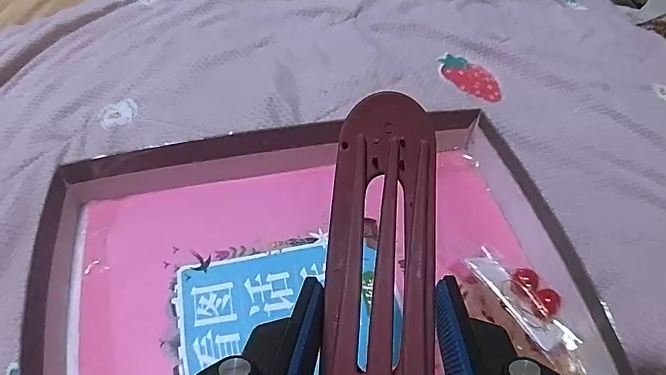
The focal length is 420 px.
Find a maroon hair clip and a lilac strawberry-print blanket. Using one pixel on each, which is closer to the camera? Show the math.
Maroon hair clip: pixel (382, 272), depth ≈ 11.8 cm
Lilac strawberry-print blanket: pixel (240, 62), depth ≈ 34.7 cm
Compare the depths: 11.8 < 34.7
Closer to the camera: maroon hair clip
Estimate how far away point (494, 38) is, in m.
0.44
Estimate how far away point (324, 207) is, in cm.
26.8
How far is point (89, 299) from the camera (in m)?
0.20
